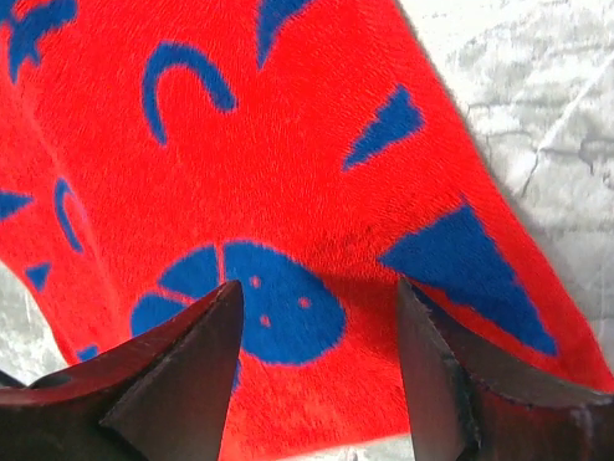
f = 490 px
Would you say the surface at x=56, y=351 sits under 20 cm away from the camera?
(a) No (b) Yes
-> (a)
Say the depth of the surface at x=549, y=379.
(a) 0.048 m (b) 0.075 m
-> (b)
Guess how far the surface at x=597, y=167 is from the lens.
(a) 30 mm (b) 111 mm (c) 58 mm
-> (b)
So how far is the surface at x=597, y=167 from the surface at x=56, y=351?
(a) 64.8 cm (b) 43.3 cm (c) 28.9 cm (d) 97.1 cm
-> (c)
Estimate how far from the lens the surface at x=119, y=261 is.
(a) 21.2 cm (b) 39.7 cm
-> (a)
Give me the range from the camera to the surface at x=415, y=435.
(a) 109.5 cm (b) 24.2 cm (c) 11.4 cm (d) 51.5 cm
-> (c)
